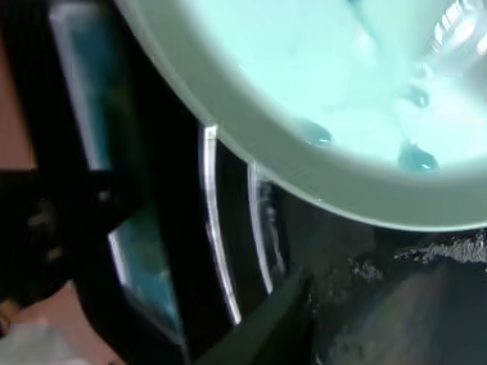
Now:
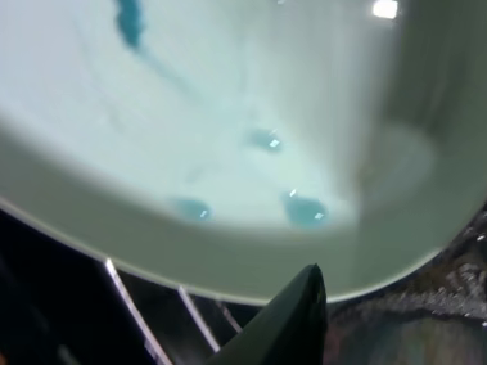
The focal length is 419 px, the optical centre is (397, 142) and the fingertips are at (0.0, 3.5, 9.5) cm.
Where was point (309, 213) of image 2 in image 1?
[418, 162]
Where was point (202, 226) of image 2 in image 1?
[319, 149]
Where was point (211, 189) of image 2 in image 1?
[342, 122]
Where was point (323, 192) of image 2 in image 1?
[442, 149]
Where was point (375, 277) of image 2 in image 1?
[453, 222]
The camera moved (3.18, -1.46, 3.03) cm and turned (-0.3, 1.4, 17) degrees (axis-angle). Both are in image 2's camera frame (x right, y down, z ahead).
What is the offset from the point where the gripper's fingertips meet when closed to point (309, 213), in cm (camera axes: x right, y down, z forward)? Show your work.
In image 1: (418, 162)
Lens distortion: small
With the camera's turn undone = (418, 162) rotated by (0.3, -1.4, -17) degrees = (412, 154)
Shift in x = 412 - 309 = 103 px
Pixels from centre = 412 - 397 = 15 px
Depth = (focal length · move right - pixels from centre · move ahead) / shift = (419 · 3.18 - 15 · 3.03) / 103 = (1332.42 - 45.45) / 103 = 1286.97 / 103 = 12.5 cm
Right of the camera = (x - centre x) · depth / focal length = (309 - 397) · 12.5 / 419 = -2.6 cm
Down from the camera = (y - centre y) · depth / focal length = (213 - 142) · 12.5 / 419 = 2.1 cm
Offset = (right, down, depth) - fingertips = (-2.6, 2.1, 12.5) - (0.0, 3.5, 9.5) = (-2.6, -1.4, 3.0) cm
Between the fingers? no
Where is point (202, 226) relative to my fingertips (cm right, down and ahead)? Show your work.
In image 1: (319, 149)
Lens distortion: small
With the camera's turn undone = (319, 149) rotated by (0.3, -1.4, -17) degrees = (314, 171)
Shift in x = 314 - 202 = 112 px
Pixels from centre = 314 - 397 = -83 px
Depth = (focal length · move right - pixels from centre · move ahead) / shift = (419 · 3.18 - (-83) · 3.03) / 112 = (1332.42 - (-251.49)) / 112 = 1583.91 / 112 = 14.1 cm
Right of the camera = (x - centre x) · depth / focal length = (202 - 397) · 14.1 / 419 = -6.6 cm
Down from the camera = (y - centre y) · depth / focal length = (226 - 142) · 14.1 / 419 = 2.8 cm
Offset = (right, down, depth) - fingertips = (-6.6, 2.8, 14.1) - (0.0, 3.5, 9.5) = (-6.6, -0.7, 4.6) cm
Between the fingers? no
